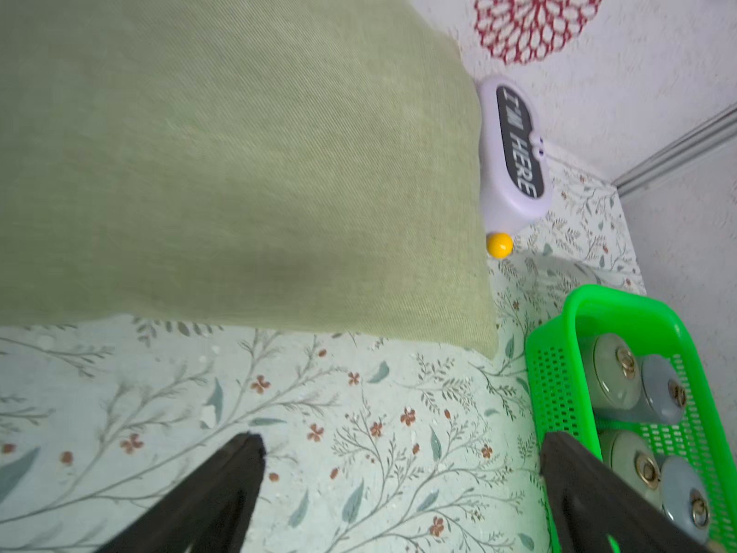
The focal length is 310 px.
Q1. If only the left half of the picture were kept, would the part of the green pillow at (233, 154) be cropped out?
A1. No.

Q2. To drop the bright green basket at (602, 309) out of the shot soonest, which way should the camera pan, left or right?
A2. Left.

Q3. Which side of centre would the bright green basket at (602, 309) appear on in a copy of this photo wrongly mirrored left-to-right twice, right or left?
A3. Right.

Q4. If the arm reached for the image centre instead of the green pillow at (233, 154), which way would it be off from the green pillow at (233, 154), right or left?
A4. Right.

